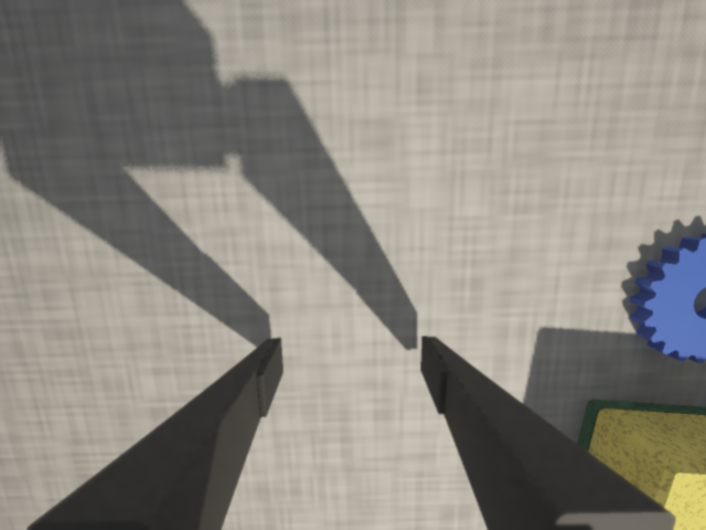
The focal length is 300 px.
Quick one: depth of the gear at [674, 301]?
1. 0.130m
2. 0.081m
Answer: 1
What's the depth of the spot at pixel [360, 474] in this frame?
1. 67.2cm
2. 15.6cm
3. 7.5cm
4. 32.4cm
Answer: 2
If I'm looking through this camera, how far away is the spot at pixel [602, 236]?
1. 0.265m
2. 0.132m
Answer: 2
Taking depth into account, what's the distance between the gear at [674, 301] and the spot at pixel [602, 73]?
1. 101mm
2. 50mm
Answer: 1
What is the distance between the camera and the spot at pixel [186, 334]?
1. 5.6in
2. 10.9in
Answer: 1
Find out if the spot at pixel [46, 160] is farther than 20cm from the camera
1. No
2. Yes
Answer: 1
